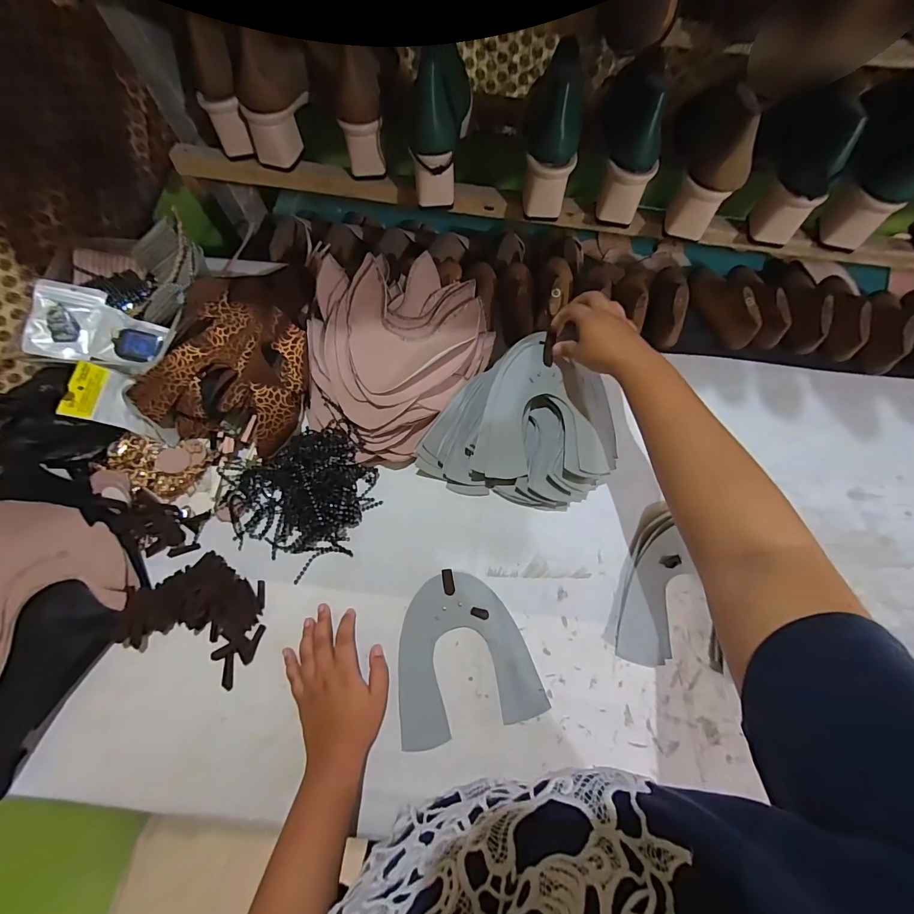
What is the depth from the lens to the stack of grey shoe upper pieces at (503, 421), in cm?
50.3
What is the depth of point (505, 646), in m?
0.45
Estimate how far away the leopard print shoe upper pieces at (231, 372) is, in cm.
51.7
